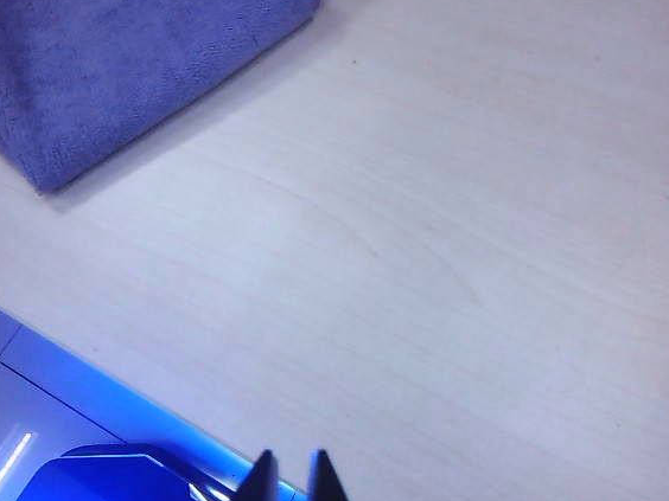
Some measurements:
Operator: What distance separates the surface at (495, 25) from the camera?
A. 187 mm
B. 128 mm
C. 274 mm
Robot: C.
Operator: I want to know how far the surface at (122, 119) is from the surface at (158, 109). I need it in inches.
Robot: 0.6 in
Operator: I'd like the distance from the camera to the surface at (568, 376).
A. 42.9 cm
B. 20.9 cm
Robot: B.
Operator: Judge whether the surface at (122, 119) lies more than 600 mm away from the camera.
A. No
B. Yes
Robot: A.
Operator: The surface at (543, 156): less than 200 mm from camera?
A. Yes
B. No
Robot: B.
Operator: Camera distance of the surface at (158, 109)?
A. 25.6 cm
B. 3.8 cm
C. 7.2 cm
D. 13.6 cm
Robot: A.
